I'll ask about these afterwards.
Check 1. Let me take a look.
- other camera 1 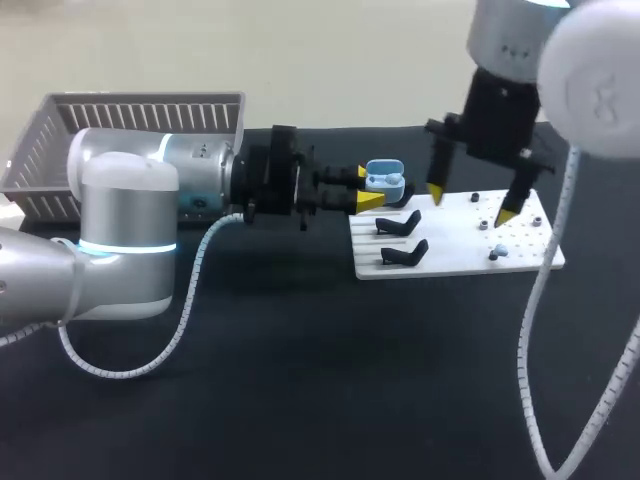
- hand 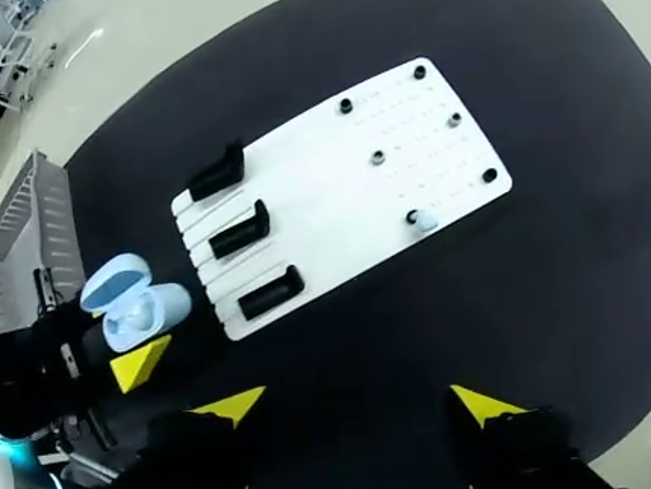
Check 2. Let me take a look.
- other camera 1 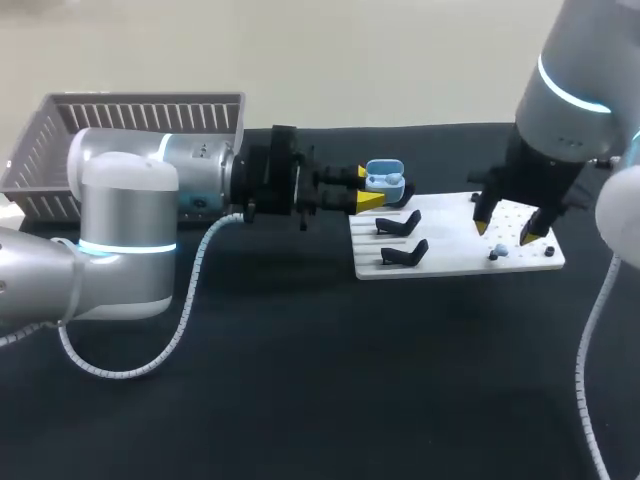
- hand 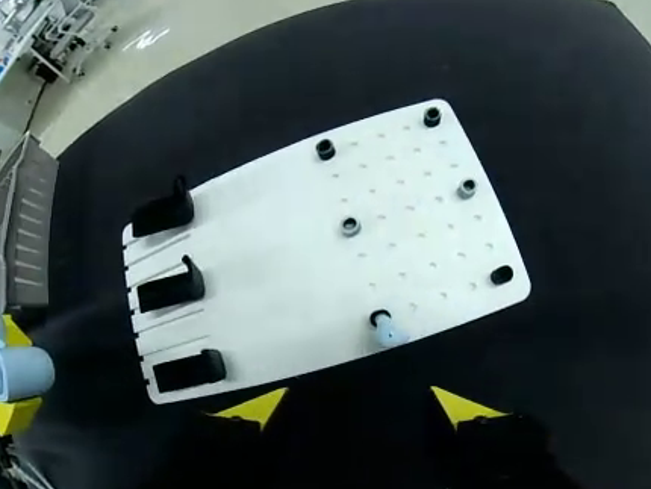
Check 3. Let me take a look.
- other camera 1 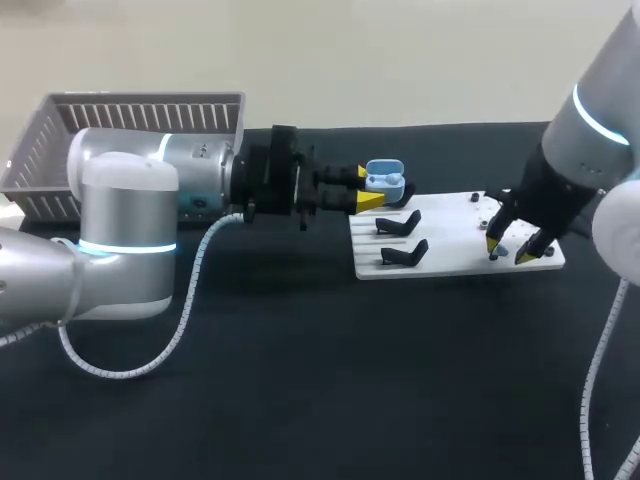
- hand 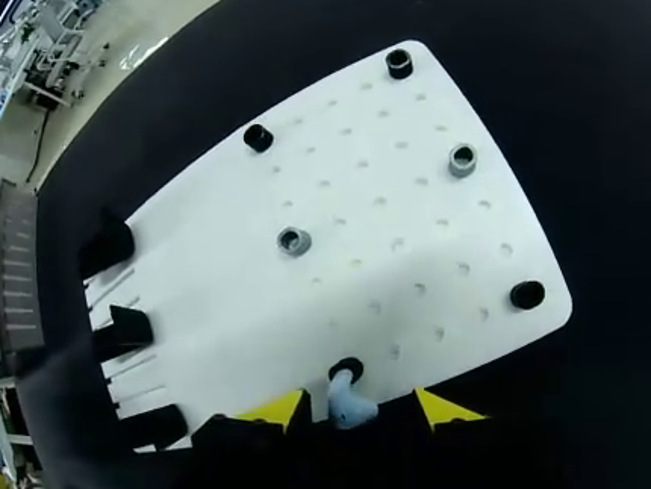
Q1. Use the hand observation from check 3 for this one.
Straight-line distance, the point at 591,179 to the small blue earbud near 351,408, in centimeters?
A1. 14.4 cm

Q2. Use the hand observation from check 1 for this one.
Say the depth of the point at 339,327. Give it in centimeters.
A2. Somewhere near 26.8 cm.

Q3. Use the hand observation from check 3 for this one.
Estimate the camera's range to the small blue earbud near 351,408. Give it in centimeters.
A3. 9.7 cm.

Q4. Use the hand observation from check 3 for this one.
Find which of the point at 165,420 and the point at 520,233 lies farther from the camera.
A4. The point at 165,420, I'd say.

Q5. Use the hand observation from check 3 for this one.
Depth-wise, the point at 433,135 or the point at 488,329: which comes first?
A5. It's the point at 488,329.

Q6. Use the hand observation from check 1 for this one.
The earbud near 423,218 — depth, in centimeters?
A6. Approximately 23.4 cm.

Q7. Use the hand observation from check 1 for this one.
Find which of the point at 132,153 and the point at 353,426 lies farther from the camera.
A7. The point at 132,153 is the farther one.

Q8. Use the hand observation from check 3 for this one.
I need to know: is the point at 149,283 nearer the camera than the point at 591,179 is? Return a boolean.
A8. False

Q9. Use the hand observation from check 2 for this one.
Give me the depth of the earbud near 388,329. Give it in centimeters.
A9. It's about 16.1 cm away.

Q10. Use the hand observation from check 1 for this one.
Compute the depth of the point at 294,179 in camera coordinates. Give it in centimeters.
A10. About 28.4 cm from the camera.

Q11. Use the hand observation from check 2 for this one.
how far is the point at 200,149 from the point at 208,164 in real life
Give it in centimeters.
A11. I get 2.2 cm.

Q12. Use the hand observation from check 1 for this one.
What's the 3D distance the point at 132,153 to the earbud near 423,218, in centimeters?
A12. Estimated: 34.3 cm.

